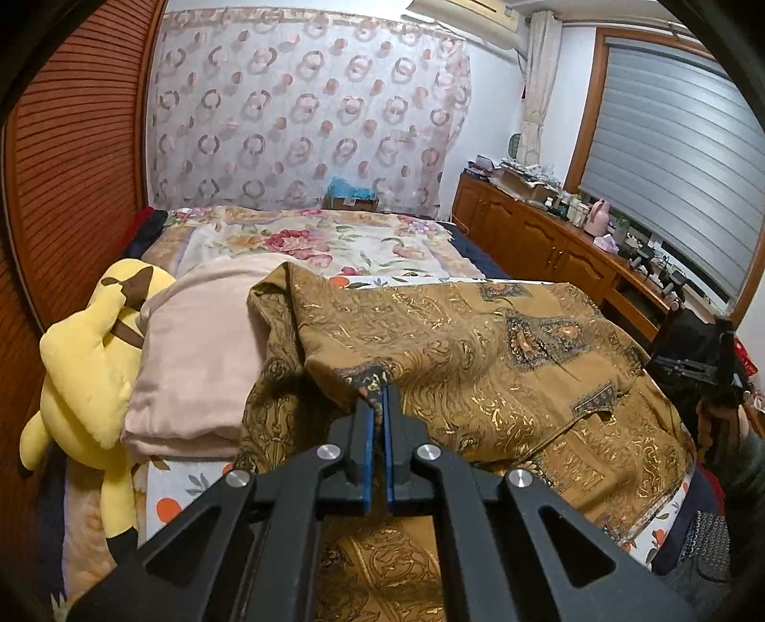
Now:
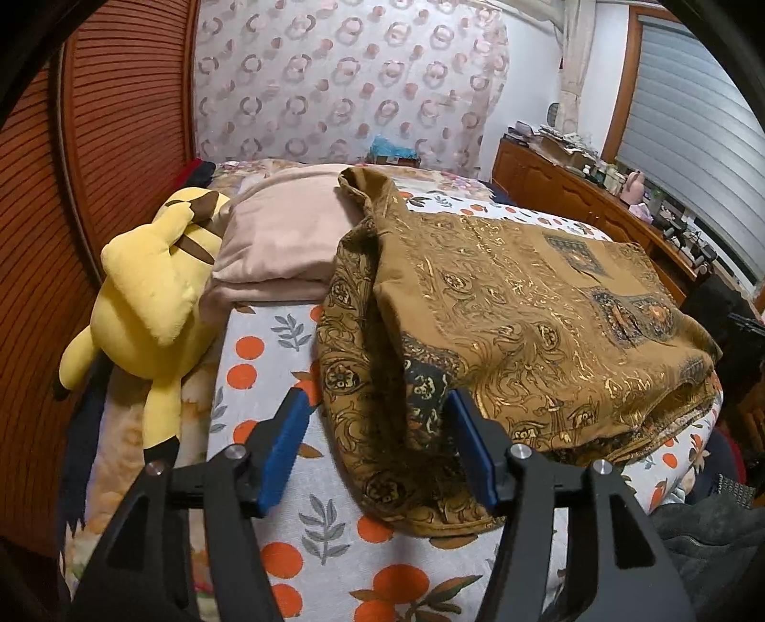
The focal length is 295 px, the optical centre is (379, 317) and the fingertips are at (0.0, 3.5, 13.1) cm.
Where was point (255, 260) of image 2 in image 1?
[160, 415]
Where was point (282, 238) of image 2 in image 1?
[187, 386]
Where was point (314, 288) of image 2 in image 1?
[223, 447]
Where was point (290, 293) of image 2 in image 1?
[200, 452]
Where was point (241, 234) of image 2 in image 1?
[150, 367]
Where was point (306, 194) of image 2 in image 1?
[219, 307]
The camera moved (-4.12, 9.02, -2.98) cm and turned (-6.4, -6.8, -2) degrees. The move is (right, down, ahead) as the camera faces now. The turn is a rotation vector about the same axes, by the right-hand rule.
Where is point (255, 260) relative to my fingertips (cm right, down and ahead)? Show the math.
Match in image 1: (160, 415)
Lens distortion: too large to triangulate
Depth ≈ 21.3 cm
Right of the camera ≈ -9.6 cm
Down from the camera ≈ -4.5 cm
Offset = (right, down, depth) - fingertips = (-9.6, -4.5, 21.3) - (0.0, 3.5, 13.1) = (-9.6, -8.0, 8.2) cm
Between the fingers? no
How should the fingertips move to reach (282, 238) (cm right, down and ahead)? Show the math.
Match in image 1: (187, 386)
Lens distortion: too large to triangulate
Depth ≈ 23.0 cm
Right of the camera ≈ -8.0 cm
Down from the camera ≈ -6.5 cm
Offset = (right, down, depth) - fingertips = (-8.0, -6.5, 23.0) - (0.0, 3.5, 13.1) = (-8.0, -10.0, 9.9) cm
Between the fingers? no
